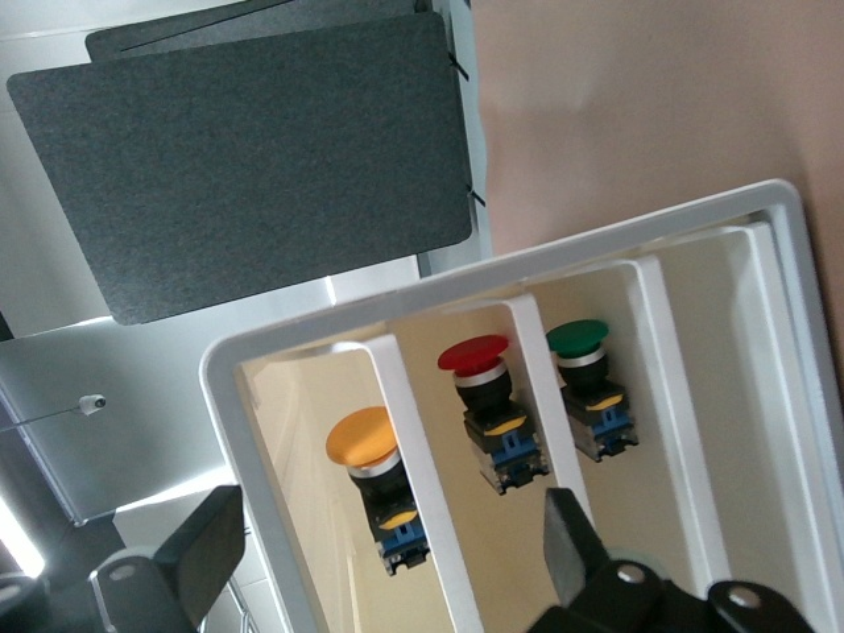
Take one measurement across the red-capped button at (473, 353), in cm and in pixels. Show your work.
True size ≈ 1.8 cm
Endpoints: (469, 339), (479, 372)
Size in pixels = √((479 - 469)² + (372 - 339)²) = 34 px
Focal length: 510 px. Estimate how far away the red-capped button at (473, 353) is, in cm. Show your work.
Depth = focal length × true size / size in pixels = 510 × 1.8 / 34 = 27.0 cm
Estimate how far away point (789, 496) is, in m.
0.28
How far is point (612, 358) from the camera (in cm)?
29.7
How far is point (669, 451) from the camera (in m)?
0.27
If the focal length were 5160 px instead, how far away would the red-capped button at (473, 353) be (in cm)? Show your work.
Depth = focal length × true size / size in pixels = 5160 × 1.8 / 34 = 273.2 cm
